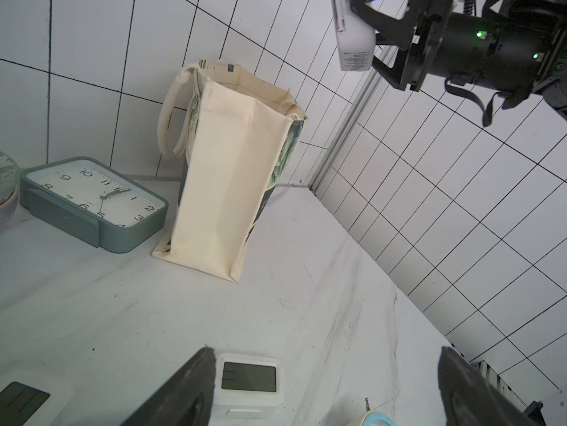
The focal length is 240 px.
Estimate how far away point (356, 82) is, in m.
0.742
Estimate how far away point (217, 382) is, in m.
0.264
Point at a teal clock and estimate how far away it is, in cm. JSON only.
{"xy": [75, 193], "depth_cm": 32.6}
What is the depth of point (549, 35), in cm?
23.1
